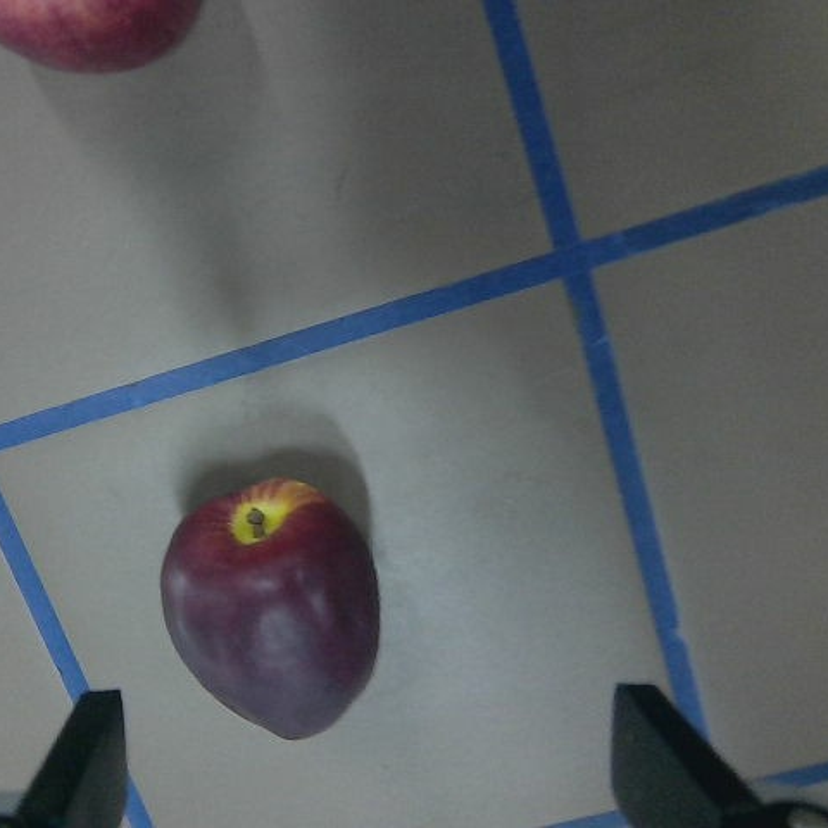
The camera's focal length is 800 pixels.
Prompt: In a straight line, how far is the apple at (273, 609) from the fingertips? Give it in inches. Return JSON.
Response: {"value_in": 4}

